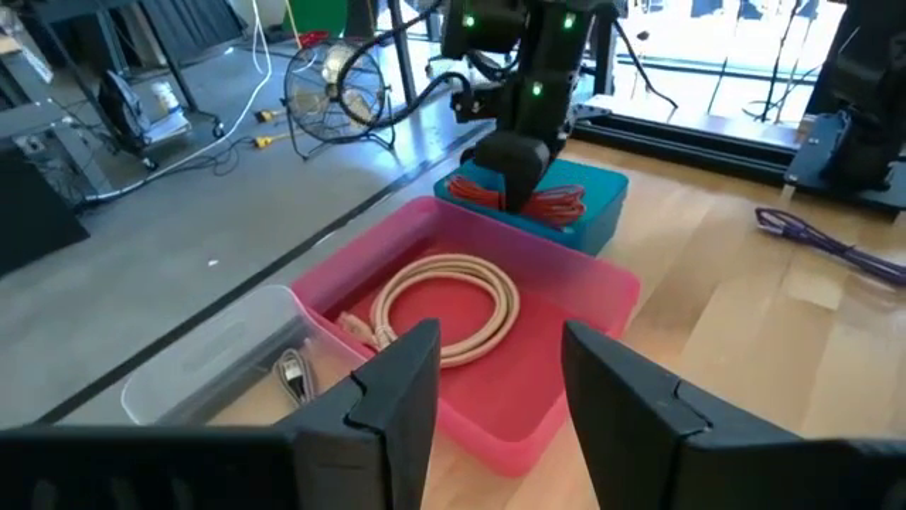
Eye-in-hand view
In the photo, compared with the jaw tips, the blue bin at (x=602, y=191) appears higher.
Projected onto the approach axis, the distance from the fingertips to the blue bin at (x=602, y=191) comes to 40.3 cm.
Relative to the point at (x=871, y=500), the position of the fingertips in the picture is higher.
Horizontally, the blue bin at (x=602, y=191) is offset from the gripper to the right.
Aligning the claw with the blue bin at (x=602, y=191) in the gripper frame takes 14.8 cm to the right and 4.6 cm down.
